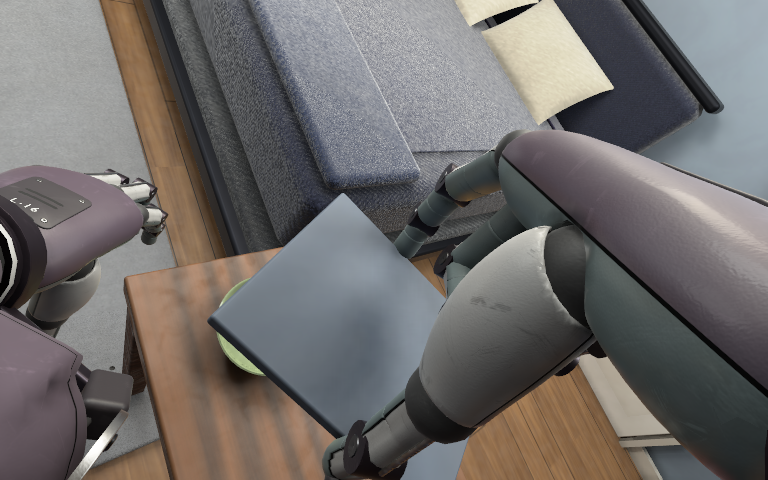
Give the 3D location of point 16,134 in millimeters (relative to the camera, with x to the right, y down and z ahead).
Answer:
(-1212, -348, 1267)

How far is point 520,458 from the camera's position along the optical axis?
178.5 centimetres

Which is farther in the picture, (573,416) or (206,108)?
(573,416)

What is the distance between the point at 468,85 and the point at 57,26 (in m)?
1.667

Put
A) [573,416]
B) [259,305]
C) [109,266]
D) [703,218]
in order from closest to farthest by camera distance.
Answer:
[703,218]
[259,305]
[109,266]
[573,416]

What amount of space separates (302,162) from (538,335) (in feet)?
3.245

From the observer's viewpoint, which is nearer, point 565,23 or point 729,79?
point 729,79

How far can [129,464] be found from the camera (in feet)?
3.520

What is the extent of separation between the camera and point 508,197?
0.109 meters

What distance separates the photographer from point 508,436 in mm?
1806

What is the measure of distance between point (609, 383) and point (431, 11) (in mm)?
2208

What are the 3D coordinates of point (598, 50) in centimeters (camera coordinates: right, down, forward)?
(103.5, -91.4, 185.3)

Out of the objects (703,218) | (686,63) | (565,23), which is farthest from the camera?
(565,23)

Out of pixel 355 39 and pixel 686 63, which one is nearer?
pixel 355 39

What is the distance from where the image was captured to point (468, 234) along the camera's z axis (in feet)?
5.826

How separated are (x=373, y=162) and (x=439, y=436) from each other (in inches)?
38.68

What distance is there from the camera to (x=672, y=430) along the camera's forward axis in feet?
0.197

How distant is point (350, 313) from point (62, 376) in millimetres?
103

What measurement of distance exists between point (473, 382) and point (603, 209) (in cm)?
4.7

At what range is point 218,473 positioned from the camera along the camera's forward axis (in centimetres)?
47.5

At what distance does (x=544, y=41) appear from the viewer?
73.77 inches

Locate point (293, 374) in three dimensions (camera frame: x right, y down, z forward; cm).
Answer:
(-3.6, 5.3, 15.2)

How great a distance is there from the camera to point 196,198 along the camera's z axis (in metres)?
1.524
